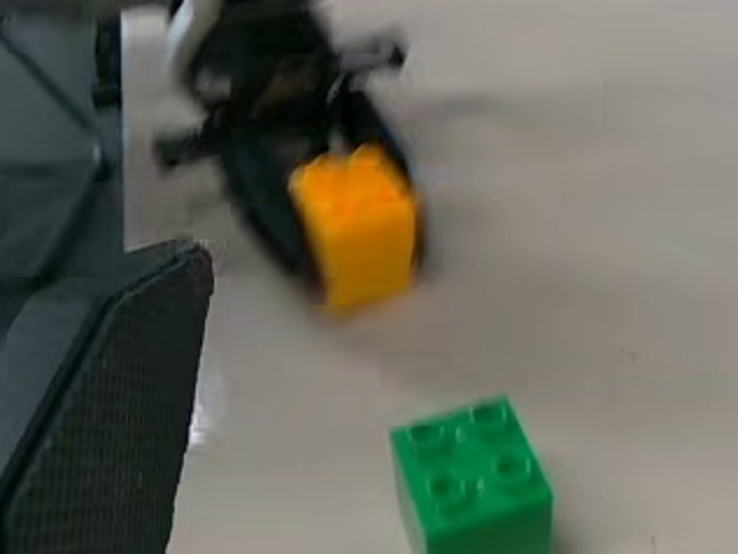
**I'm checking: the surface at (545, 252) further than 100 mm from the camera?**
Yes

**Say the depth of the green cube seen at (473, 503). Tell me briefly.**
Somewhere near 216 mm.

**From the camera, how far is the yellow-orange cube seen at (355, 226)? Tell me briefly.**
I'd say 290 mm.

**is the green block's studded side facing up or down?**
Facing up

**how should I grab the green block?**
Pinch it firmly on two opposite flat sides, keeping the jaws off the studs.

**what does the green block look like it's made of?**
Hard plastic

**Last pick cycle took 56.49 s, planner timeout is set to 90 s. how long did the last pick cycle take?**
The last pick cycle took 56.49 s.

